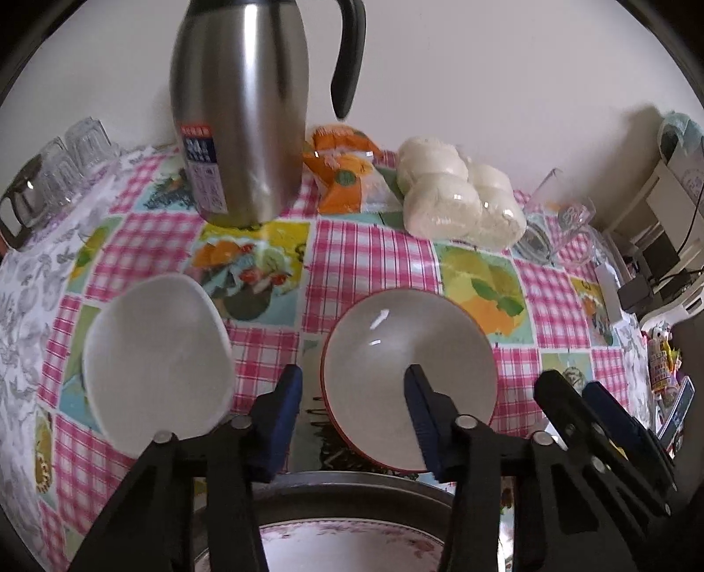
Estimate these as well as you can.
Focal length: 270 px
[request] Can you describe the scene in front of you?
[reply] I'm looking at a table against a pale wall, covered with a patchwork-patterned cloth. On it are two pale bowls, a tall metal jug with a black handle, an orange packet, some white rounded items in clear wrapping, and several clear glasses. Part of a floral-patterned dish is visible at the bottom, and there is some clutter off to the right.
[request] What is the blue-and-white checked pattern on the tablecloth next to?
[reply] The checks are pink and white, not blue; they're next to fruit pictures.
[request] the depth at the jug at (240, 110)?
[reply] 5.9 inches
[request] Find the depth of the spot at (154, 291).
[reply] 5.8 inches
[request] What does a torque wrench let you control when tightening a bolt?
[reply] How much turning force is applied.
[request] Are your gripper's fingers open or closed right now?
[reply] They're open.
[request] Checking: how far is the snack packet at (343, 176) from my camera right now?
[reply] 9.7 inches
